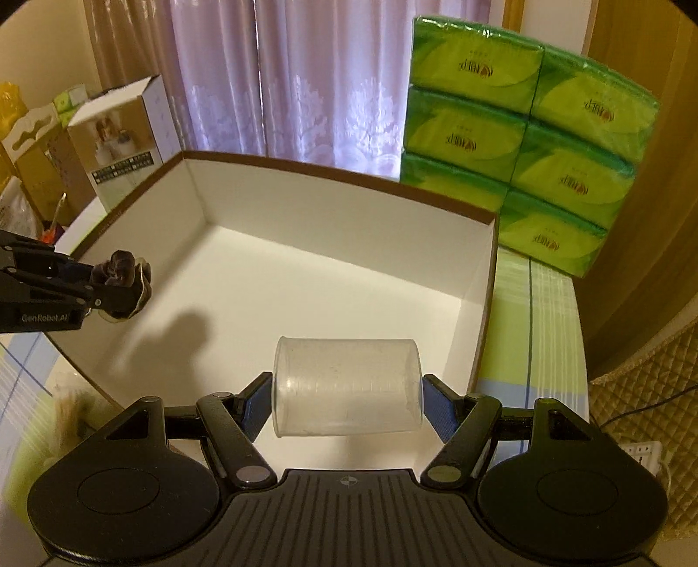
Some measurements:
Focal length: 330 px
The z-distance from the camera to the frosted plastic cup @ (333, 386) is 128 millimeters.
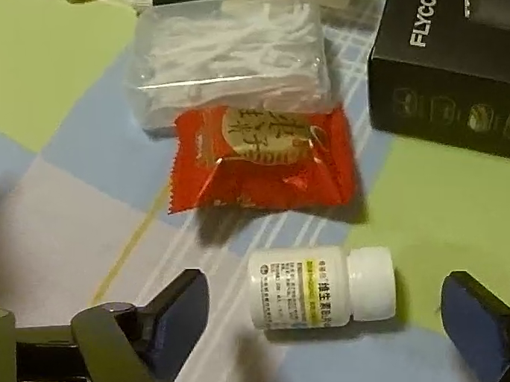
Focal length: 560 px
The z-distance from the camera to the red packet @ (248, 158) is 198 millimeters.
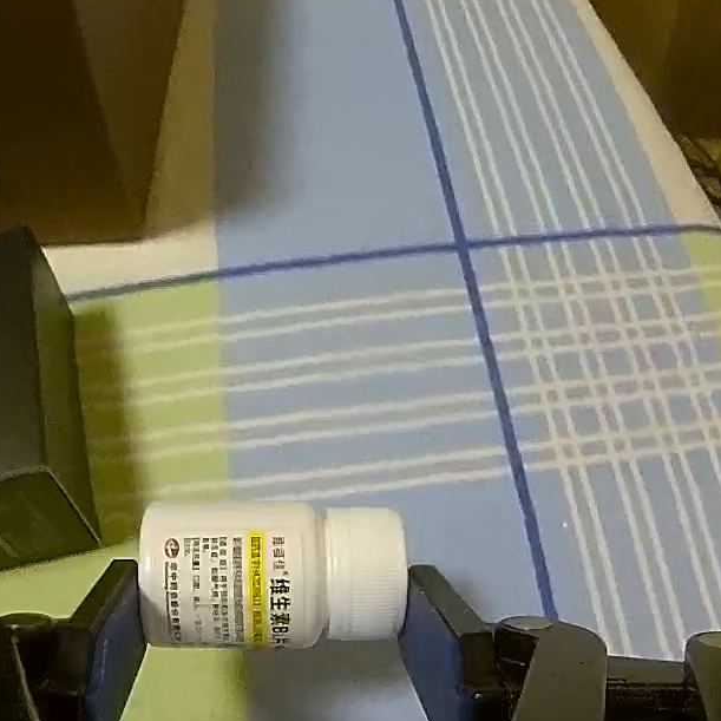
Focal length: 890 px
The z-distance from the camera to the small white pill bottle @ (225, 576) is 133 millimeters.
